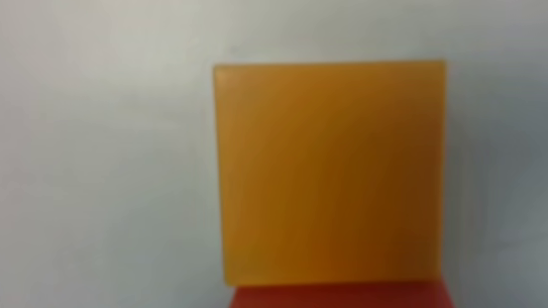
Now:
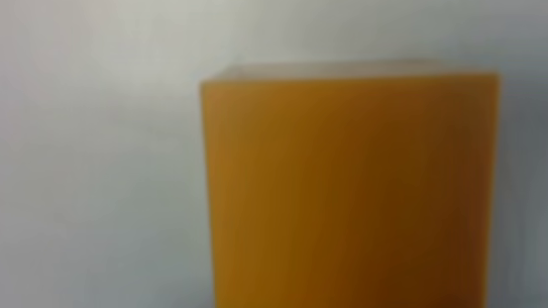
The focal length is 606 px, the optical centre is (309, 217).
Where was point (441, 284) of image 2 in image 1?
[401, 218]
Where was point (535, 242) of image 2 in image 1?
[488, 197]
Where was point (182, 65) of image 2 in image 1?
[179, 53]
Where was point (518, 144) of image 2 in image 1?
[469, 112]
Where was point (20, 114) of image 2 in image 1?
[43, 100]
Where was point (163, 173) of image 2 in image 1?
[167, 147]
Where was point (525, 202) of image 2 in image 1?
[478, 162]
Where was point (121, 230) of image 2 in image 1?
[132, 198]
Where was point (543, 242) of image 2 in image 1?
[495, 197]
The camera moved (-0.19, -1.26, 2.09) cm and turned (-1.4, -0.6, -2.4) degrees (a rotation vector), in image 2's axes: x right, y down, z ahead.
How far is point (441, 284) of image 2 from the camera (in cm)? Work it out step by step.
Same point in image 1: (401, 218)
Lens distortion: small
Corrected for the turn = (401, 218) rotated by (1.4, 0.6, 2.4) degrees = (408, 207)
Parallax in y = 207 - 284 = -77 px
Pixels from centre = 207 - 217 = -10 px
Depth = (focal length * move down - pixels from centre * move ahead) / parallax = (606 * (-1.26) - (-10) * 2.09) / (-77) = (-763.56 - (-20.9)) / (-77) = -742.66 / (-77) = 9.6 cm
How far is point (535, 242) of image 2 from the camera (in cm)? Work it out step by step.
Same point in image 1: (488, 197)
Lens distortion: small
Corrected for the turn = (488, 197) rotated by (1.4, 0.6, 2.4) degrees = (496, 190)
Parallax in y = 190 - 242 = -52 px
Pixels from centre = 190 - 217 = -27 px
Depth = (focal length * move down - pixels from centre * move ahead) / parallax = (606 * (-1.26) - (-27) * 2.09) / (-52) = (-763.56 - (-56.43)) / (-52) = -707.13 / (-52) = 13.6 cm
